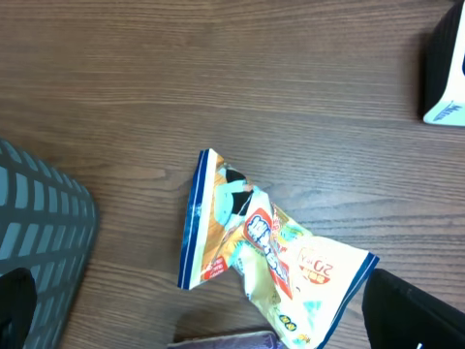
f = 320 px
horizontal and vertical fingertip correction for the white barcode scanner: 263mm to the right and 2mm up.
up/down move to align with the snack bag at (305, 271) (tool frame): 154mm down.
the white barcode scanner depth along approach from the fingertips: 236mm.
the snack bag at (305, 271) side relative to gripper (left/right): Right.
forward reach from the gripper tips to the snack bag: 170mm.
